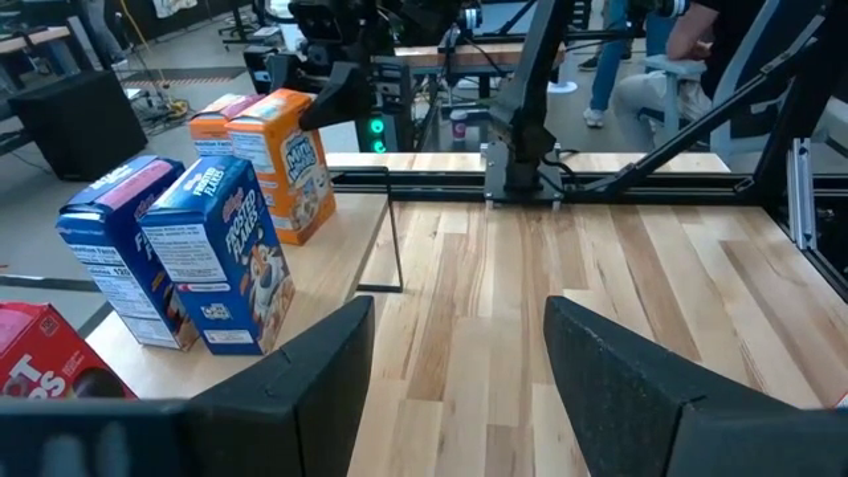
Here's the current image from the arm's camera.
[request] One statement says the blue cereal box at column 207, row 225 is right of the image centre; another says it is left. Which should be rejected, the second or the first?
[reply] The first
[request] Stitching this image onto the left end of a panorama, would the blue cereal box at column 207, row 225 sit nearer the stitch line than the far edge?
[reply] No
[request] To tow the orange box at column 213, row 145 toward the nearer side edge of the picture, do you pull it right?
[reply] No
